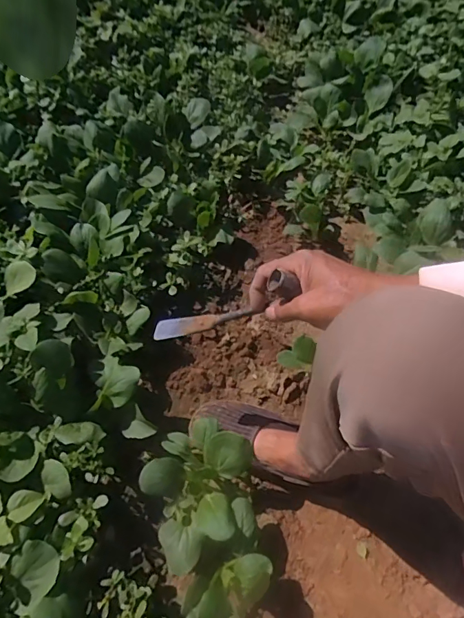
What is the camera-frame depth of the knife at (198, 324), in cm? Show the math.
Edge pixels: (156, 341), (297, 278)
Actual span across the line of sight ≈ 16.5 cm
Span in pixels = √((297 − 156)² + (341 − 278)²) = 154 px
Focal length ≈ 440 px
Depth = focal length × actual span / span in pixels = 440 × 16.5 / 154 = 47.1 cm
